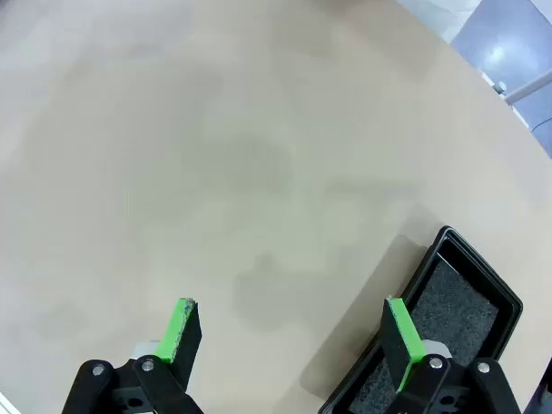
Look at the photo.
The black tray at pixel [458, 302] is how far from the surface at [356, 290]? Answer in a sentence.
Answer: I'd say 10.5 cm.
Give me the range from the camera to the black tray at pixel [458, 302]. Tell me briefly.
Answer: 26.0 cm from the camera.
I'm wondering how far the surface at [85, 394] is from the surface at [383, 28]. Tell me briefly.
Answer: roughly 38.3 cm
